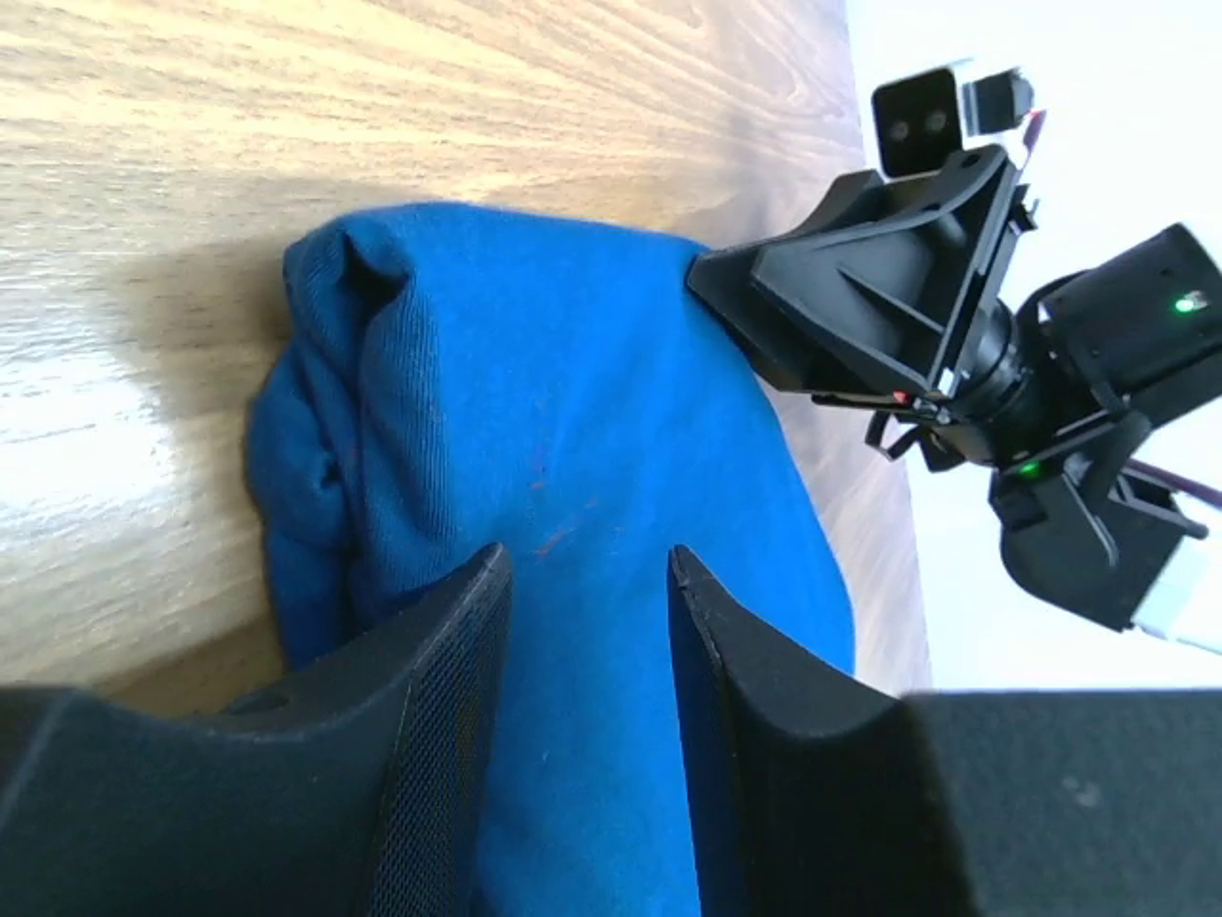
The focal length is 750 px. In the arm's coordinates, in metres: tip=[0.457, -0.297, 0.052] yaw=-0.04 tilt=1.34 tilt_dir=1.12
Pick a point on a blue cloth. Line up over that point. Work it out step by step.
Blue cloth: pixel (516, 381)
Going straight down, the gripper lands at: (537, 565)
Error right in the image ≈ -0.012 m
Error up in the image ≈ 0.036 m
Image right, in the arm's axes = (cos(yaw), sin(yaw)) = (cos(-0.04), sin(-0.04)) = (0.999, -0.040)
Image up, in the arm's axes = (-sin(yaw), cos(yaw)) = (0.040, 0.999)
Move = error right * image right + error up * image up = -0.012 * (0.999, -0.040) + 0.036 * (0.040, 0.999) = (-0.011, 0.036) m
New position = tip + move = (0.457, -0.297) + (-0.011, 0.036) = (0.446, -0.261) m
Distance to move = sqrt((-0.011)^2 + 0.036^2) = 0.038 m
Lined up before moving (within 0.02 m)? 0.038 >= 0.02, so no
